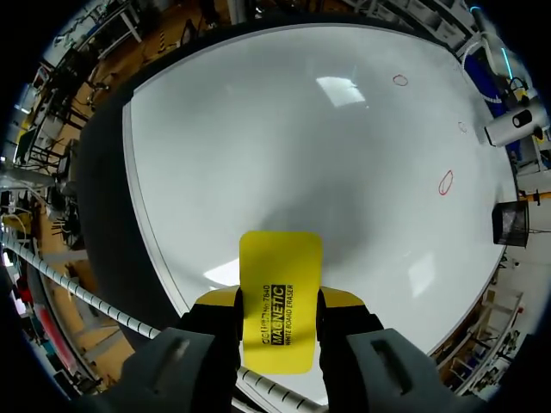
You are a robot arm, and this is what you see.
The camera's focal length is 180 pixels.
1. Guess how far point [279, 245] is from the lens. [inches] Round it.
4 inches.
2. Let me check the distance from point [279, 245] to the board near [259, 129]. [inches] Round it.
5 inches.
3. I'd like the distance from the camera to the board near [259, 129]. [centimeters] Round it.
16 centimeters.
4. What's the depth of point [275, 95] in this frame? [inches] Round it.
6 inches.
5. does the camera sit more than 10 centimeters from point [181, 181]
Yep.
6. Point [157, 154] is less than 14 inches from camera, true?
Yep.
